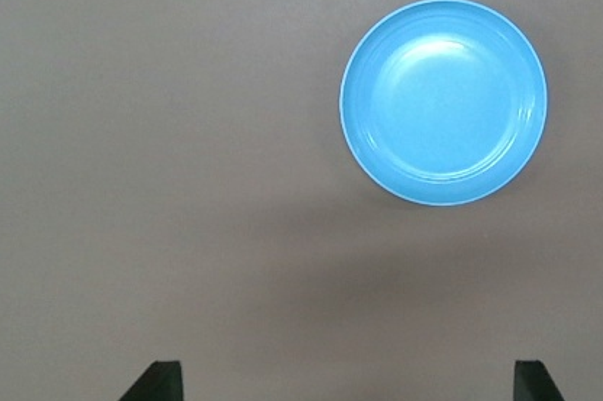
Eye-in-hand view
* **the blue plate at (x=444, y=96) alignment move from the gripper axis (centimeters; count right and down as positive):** 6.7, -9.2
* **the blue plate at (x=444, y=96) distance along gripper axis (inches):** 15.7
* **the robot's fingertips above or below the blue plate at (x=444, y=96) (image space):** below
